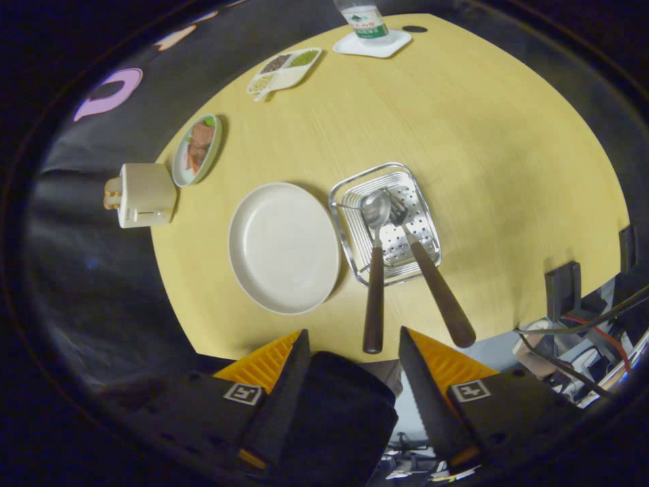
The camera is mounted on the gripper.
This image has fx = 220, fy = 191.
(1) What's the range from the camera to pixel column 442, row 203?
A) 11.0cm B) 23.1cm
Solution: B
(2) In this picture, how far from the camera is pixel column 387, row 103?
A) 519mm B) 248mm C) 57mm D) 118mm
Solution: B
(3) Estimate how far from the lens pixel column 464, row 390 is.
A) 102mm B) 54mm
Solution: B
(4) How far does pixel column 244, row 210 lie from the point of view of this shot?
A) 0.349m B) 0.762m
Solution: A
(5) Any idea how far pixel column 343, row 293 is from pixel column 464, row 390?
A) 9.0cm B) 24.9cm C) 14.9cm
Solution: B
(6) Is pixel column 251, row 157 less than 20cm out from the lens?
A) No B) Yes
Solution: A
